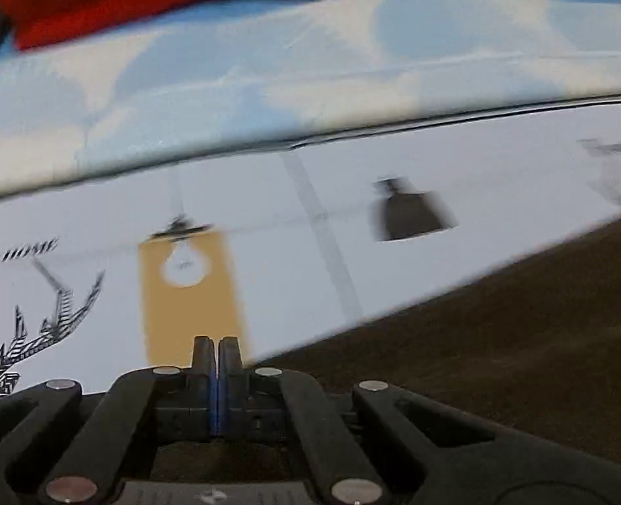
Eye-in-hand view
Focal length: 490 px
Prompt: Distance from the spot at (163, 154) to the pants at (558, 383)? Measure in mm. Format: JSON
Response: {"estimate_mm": 345}

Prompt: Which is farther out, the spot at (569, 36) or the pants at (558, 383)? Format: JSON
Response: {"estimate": "spot at (569, 36)"}

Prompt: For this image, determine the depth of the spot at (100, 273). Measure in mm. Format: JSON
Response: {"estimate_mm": 312}

